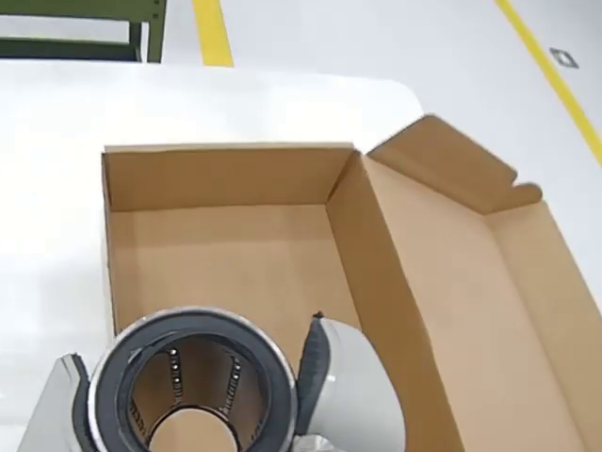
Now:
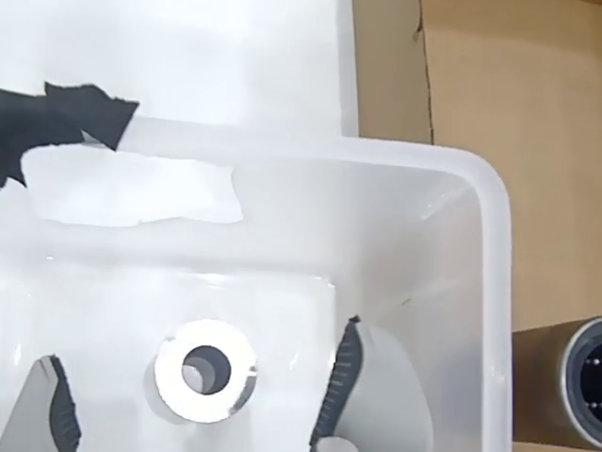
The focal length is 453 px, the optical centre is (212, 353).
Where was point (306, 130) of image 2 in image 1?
[82, 323]
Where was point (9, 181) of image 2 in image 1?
out of view
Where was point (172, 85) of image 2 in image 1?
out of view
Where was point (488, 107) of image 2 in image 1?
[209, 288]
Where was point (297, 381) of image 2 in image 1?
out of view
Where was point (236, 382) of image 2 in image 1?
out of view
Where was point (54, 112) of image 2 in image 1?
out of view
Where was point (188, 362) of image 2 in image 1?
out of view
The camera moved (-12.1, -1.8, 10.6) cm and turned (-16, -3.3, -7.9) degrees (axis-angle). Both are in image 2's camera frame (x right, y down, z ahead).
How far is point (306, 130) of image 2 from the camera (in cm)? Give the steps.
Same point in image 1: (82, 323)
Lens distortion: small
With the camera's turn undone = (82, 323) rotated by (16, 3.3, 7.9) degrees = (117, 175)
Shift in x = 117 - 306 = -189 px
Pixels from centre = 117 - 212 = -95 px
Depth = (focal length · move right - pixels from centre · move ahead) / shift = (453 · (-12.1) - (-95) · 10.6) / (-189) = (-5481.3 - (-1007)) / (-189) = -4474.3 / (-189) = 23.7 cm
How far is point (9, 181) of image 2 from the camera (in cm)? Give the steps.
Same point in image 1: out of view, so can't triangulate
Estimated depth ≈ 14.7 cm
